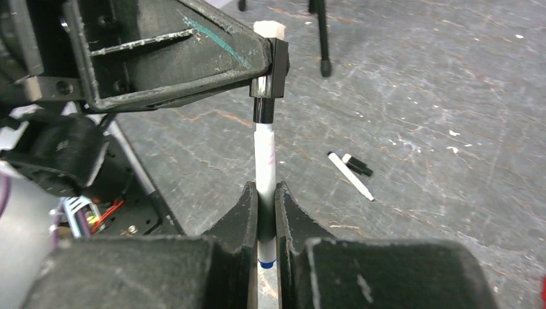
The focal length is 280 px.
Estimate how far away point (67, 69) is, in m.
0.13
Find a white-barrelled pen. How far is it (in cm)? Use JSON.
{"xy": [332, 156], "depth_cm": 36.8}
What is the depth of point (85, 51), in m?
0.12
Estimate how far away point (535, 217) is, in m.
0.30
